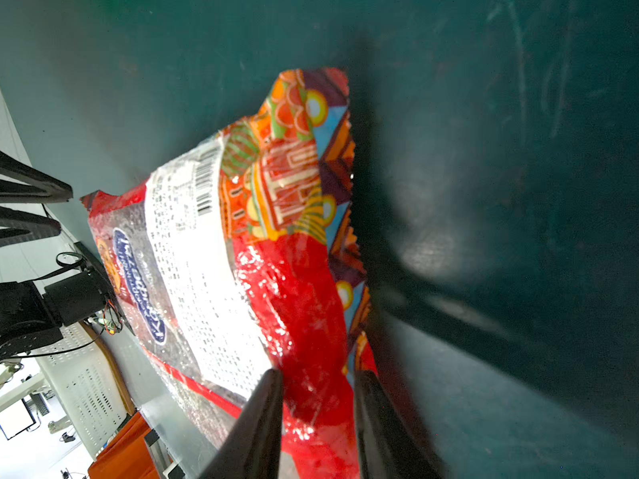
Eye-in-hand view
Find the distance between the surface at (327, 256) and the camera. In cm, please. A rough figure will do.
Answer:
About 8 centimetres.
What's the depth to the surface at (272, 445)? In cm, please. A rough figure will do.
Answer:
About 8 centimetres from the camera.
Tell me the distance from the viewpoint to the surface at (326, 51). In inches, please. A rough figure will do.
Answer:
Roughly 4 inches from the viewpoint.
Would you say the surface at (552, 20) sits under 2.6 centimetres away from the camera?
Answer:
No.
